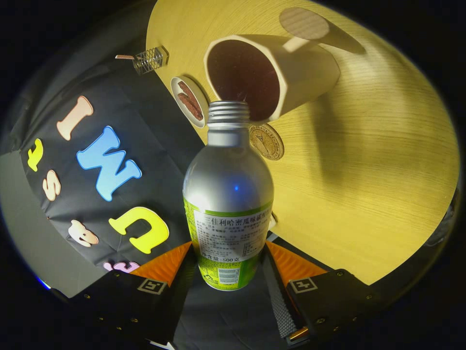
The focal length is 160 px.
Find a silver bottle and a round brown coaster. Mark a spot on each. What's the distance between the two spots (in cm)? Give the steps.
Silver bottle: pixel (228, 195), depth ≈ 8.6 cm
Round brown coaster: pixel (266, 141), depth ≈ 33.4 cm
Offset across the image ≈ 13.5 cm
Depth offset = 33.4 - 8.6 = 24.8 cm
Distance = sqrt(offset across the image^2 + depth offset^2) = sqrt(13.5^2 + 24.8^2) = 28.2 cm
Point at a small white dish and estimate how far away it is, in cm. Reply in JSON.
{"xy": [190, 102], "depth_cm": 44.2}
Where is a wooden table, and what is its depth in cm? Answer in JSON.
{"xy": [365, 184], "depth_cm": 18.8}
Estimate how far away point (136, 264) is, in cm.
78.4
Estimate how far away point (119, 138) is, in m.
0.63
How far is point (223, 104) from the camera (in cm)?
8.5
